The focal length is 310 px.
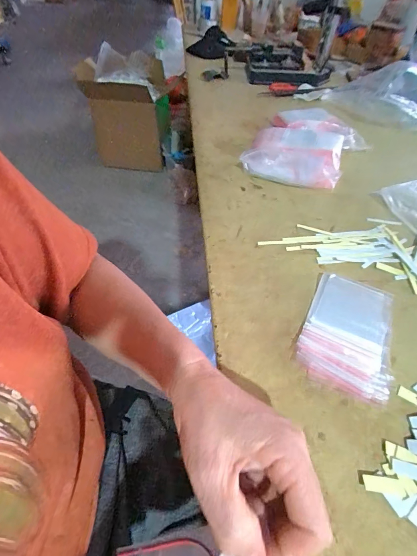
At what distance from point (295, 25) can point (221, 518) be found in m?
1.502

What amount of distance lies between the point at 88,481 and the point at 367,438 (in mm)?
251

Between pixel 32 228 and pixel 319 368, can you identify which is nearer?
pixel 32 228

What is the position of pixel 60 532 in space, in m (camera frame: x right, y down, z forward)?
(-0.121, 0.209, 0.255)

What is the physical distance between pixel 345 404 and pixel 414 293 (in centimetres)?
17.8

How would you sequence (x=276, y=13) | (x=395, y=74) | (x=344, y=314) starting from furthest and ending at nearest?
(x=276, y=13) → (x=395, y=74) → (x=344, y=314)

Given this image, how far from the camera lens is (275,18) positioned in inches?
42.95

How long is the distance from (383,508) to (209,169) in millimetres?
503

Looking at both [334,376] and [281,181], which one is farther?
[281,181]

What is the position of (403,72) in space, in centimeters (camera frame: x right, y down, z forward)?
(36.2, -38.2, 57.8)

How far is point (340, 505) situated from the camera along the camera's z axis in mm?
223

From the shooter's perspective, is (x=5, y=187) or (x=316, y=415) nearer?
(x=5, y=187)

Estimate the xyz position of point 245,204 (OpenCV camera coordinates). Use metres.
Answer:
(0.058, -0.115, 0.488)

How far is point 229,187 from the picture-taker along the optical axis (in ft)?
1.694

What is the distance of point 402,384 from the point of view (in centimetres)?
28.6

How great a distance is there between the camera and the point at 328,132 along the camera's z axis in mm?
579

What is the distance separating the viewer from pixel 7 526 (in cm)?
20.2

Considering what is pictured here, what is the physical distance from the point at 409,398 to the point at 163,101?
67.61 inches

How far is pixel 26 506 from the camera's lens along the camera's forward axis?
8.41 inches

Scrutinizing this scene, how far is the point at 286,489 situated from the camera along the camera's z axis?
0.169 m

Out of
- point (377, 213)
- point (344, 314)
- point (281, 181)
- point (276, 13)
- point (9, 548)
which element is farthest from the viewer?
point (276, 13)

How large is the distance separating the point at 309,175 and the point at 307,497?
46.2 cm

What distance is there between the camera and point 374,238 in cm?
41.9
